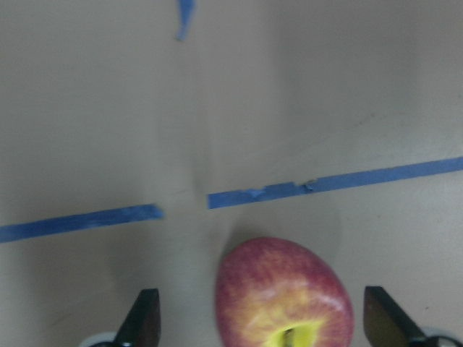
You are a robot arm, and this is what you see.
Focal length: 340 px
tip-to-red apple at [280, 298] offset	Right: 11 mm, then down: 5 mm, then forward: 7 mm
